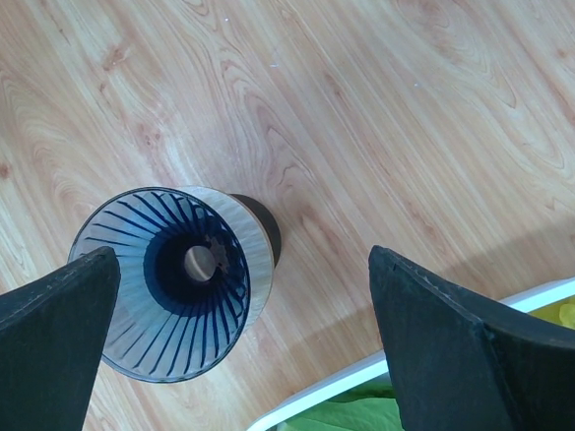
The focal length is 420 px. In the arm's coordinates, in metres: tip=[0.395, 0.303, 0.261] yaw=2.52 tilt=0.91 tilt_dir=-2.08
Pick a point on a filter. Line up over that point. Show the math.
Filter: pixel (194, 243)
Where the gripper would land: (260, 241)
Offset right in the picture ≈ -0.046 m
Offset up in the picture ≈ -0.002 m
Picture right, in the arm's axes = (cos(yaw), sin(yaw)) = (cos(2.52), sin(2.52)) = (-0.813, 0.582)
Picture up, in the arm's axes = (-sin(yaw), cos(yaw)) = (-0.582, -0.813)
Move = offset right × picture right + offset up × picture up = -0.046 × (-0.813, 0.582) + (-0.002) × (-0.582, -0.813) = (0.039, -0.025) m
Target = tip + move = (0.395, 0.303) + (0.039, -0.025) = (0.434, 0.278) m
Distance to move = √(0.039² + (-0.025)²) = 0.046 m
Lined up to begin with (within 0.02 m)? 0.046 ≥ 0.02, so no
